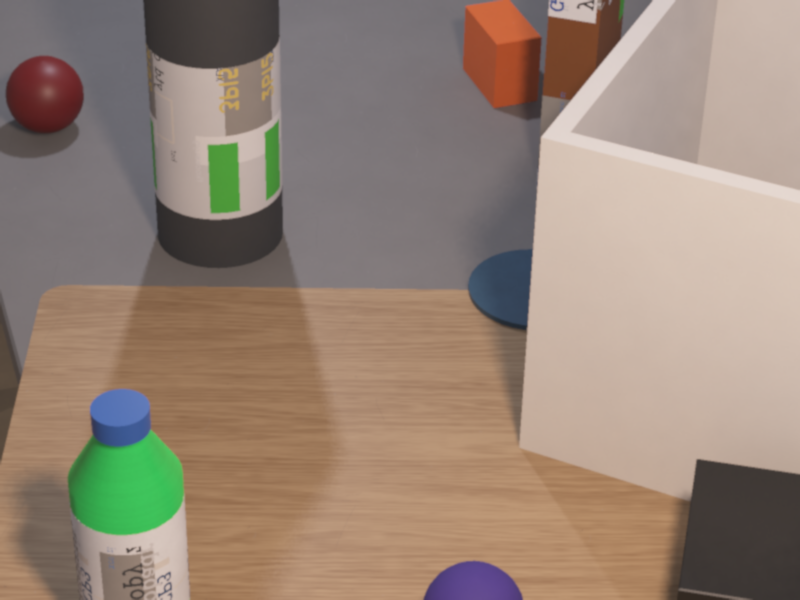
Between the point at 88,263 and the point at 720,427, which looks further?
the point at 88,263

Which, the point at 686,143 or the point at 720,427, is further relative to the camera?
the point at 686,143

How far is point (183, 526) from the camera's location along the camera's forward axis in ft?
3.43

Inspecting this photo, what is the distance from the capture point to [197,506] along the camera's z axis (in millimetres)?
1167

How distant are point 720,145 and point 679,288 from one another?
1.000ft

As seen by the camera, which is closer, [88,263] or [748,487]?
[748,487]

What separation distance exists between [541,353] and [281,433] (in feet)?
0.56

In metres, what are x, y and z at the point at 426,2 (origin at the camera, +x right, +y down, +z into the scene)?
(0.022, -0.252, 1.692)

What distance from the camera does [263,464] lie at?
1198 millimetres

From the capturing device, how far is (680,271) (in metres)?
1.09

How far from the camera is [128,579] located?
1.03 meters

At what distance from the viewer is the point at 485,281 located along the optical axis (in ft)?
4.43

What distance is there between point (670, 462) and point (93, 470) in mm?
352

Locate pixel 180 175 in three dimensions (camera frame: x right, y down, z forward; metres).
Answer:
(-0.146, -0.083, 1.329)

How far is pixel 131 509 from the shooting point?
1008 millimetres

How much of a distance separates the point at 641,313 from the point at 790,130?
0.950 ft

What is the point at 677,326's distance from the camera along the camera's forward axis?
1115 millimetres
